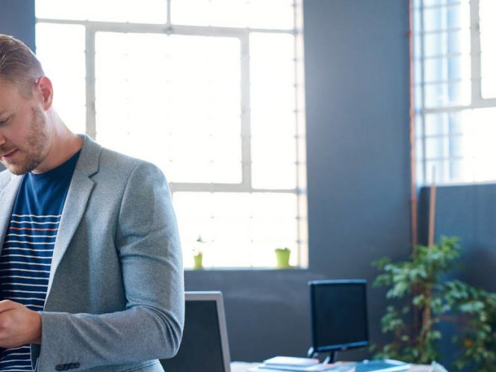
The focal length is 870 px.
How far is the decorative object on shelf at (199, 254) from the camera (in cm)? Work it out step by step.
Opposite edges: (200, 235), (197, 269)
Actual size ≈ 23.5 cm
Size in the image = √((200 − 197)² + (269 − 235)²) = 34 px
Depth = focal length × actual size ÷ size in the image = 870 × 23.5 ÷ 34 = 601.3 cm
